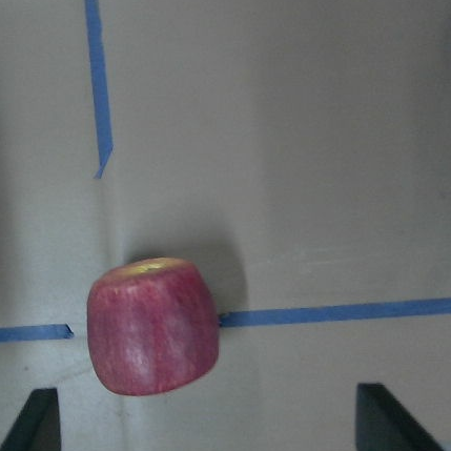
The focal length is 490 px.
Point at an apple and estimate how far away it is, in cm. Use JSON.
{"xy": [154, 327], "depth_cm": 25.9}
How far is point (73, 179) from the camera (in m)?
0.323
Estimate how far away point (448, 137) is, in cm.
29.7
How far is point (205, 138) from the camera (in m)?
0.312
